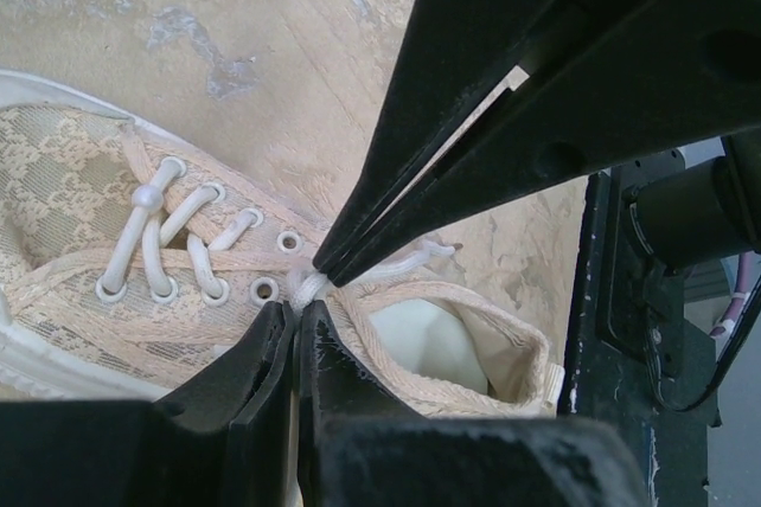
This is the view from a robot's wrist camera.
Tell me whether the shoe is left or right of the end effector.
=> Left.
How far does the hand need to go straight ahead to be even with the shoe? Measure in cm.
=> About 1.6 centimetres.
